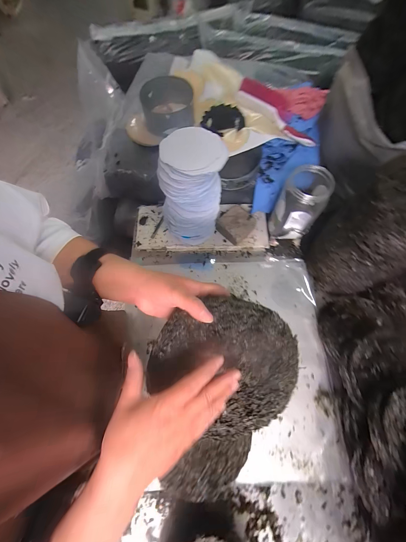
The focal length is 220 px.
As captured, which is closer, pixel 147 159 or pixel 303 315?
pixel 303 315

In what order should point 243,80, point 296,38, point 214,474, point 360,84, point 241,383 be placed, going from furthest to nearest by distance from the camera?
point 296,38, point 243,80, point 360,84, point 214,474, point 241,383

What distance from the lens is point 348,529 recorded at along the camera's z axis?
1.610ft

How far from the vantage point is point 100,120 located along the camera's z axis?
1007mm

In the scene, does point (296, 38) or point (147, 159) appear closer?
point (147, 159)

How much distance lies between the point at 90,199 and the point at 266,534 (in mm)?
973

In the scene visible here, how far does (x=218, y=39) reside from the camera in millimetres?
946

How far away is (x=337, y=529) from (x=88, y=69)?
1.682m

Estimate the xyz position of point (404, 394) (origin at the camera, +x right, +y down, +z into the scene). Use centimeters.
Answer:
(42.1, 25.6, 44.8)

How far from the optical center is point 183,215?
591 millimetres

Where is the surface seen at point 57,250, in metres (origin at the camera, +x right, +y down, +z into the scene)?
(-0.191, -0.027, 0.282)

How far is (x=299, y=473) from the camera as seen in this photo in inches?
20.36

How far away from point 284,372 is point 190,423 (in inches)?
5.37

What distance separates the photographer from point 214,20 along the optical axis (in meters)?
1.084

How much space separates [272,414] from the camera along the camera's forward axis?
0.294 metres

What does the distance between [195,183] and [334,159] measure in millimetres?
546

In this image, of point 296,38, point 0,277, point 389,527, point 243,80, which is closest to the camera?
point 0,277

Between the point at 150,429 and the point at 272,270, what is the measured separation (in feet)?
1.878

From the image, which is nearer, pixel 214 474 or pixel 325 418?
pixel 214 474

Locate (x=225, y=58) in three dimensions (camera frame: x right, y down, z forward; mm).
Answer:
(98, -938, 948)

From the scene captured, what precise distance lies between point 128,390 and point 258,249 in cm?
61.0

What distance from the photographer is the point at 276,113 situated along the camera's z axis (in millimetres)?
700

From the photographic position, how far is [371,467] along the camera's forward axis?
1.525ft
